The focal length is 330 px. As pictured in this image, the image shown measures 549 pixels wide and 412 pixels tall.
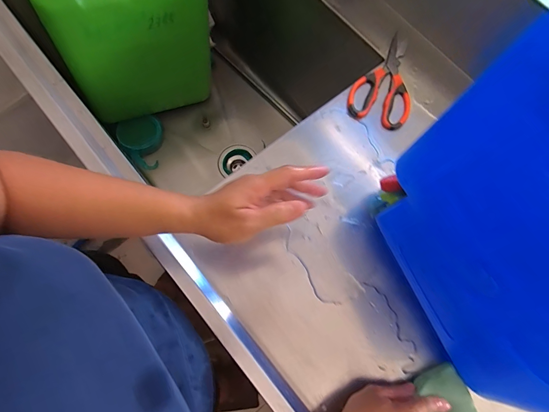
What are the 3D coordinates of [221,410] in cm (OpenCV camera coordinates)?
(-19.7, 75.9, 118.5)

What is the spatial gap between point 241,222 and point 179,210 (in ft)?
0.218

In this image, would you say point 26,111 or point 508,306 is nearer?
point 508,306

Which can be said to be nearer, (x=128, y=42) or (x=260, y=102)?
(x=128, y=42)

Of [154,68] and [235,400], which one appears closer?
[154,68]

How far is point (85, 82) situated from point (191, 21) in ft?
0.926

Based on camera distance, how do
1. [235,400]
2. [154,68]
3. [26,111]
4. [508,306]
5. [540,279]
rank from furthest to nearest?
[235,400] > [26,111] > [154,68] > [508,306] > [540,279]

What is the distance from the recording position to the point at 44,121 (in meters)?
0.923

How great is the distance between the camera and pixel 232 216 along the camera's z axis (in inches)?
12.81

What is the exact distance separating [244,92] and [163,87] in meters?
0.328

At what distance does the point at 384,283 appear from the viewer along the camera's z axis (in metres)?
0.477

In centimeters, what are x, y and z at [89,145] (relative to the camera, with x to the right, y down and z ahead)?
(-28.7, -9.4, 50.1)

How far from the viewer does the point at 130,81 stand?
766 millimetres

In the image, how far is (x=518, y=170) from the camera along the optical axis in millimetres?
236

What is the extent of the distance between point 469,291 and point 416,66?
42.9 centimetres

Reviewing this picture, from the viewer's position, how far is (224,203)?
32.9 centimetres

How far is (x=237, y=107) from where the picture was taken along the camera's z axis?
1.091 metres

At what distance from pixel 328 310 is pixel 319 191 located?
0.184 metres

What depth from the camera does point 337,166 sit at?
0.530 metres

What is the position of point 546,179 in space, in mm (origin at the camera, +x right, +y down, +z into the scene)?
(179, -17, 222)

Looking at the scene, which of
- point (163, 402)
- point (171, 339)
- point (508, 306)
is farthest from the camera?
point (171, 339)

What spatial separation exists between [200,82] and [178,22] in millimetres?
191

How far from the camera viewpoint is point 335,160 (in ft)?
1.744
